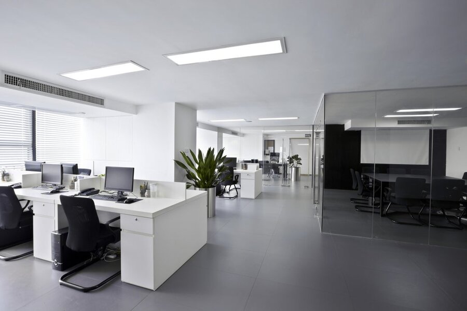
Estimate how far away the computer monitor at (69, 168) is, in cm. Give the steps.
Opposite edges: (62, 168), (78, 169)
Actual span ≈ 31.4 cm
Span in the image = √((78 − 62)² + (169 − 168)²) = 16 px
Focal length ≈ 210 px
Depth = focal length × actual span / span in the image = 210 × 31.4 / 16 = 412.1 cm
